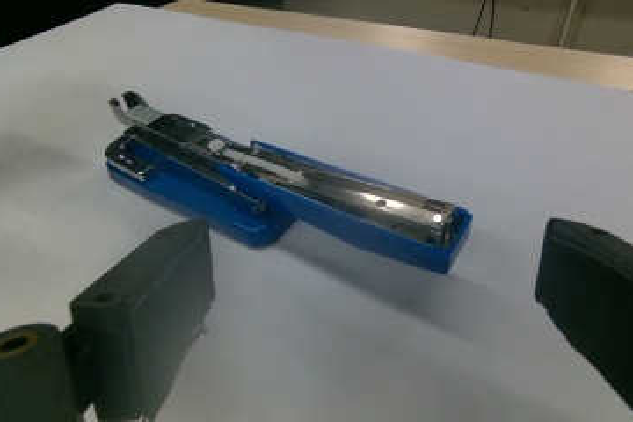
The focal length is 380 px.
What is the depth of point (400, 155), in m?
0.223
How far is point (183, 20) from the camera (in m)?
0.431
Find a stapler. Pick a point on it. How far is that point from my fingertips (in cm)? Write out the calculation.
Where the fingertips would meet: pixel (369, 232), depth ≈ 11.2 cm
Stapler: pixel (283, 189), depth ≈ 16.3 cm
Ahead = object depth - fingertip depth = 16.3 - 11.2 = 5.1 cm
Right of the fingertips ≈ -3.2 cm
Down from the fingertips ≈ -1.6 cm
Straight-line distance = √(ahead² + right² + down²) = √(5.1² + (-3.2)² + (-1.6)²) = 6.2 cm
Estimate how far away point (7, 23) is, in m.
0.689
